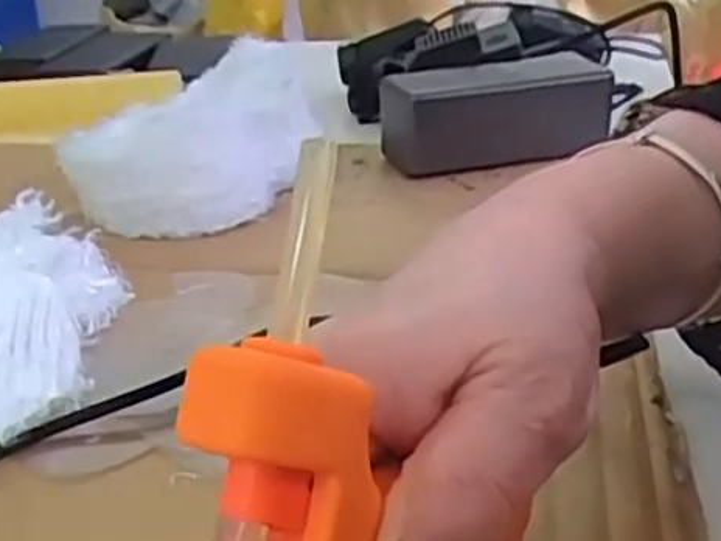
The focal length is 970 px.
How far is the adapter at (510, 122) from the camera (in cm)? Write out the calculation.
Edge pixels: (381, 128), (612, 98)
Physical size ≈ 13.8 cm
Size in the image = √((612 − 381)² + (128 − 98)²) = 233 px
Distance = focal length × physical size ÷ size in the image = 970 × 13.8 ÷ 233 = 57.5 cm
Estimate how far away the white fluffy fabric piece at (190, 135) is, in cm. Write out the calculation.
Edge pixels: (74, 190), (335, 43)
Physical size ≈ 17.0 cm
Size in the image = √((335 − 74)² + (190 − 43)²) = 300 px
Distance = focal length × physical size ÷ size in the image = 970 × 17.0 ÷ 300 = 55.0 cm
